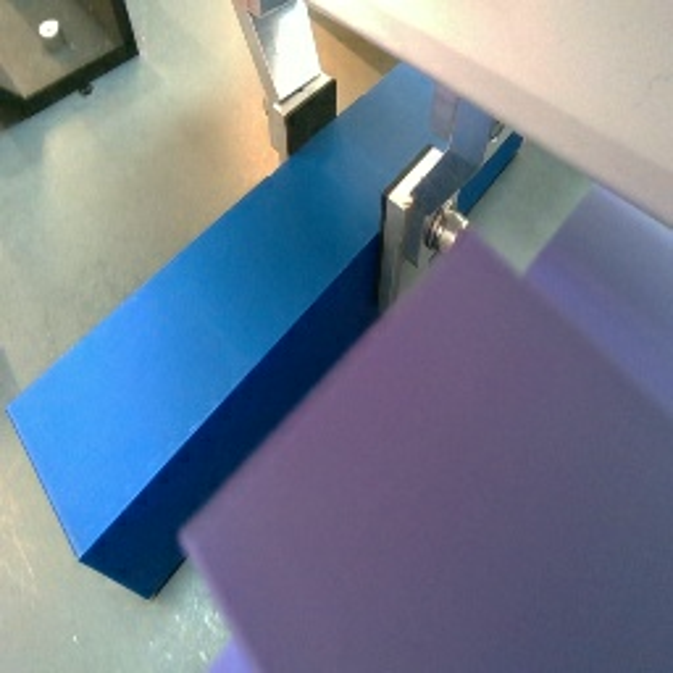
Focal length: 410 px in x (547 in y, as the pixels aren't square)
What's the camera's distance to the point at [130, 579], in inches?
Roughly 4.5in from the viewpoint.

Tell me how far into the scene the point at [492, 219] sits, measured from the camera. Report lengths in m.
Around 0.173m.

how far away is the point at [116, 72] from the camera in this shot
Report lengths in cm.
Close to 20.7cm.

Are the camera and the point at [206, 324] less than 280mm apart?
yes

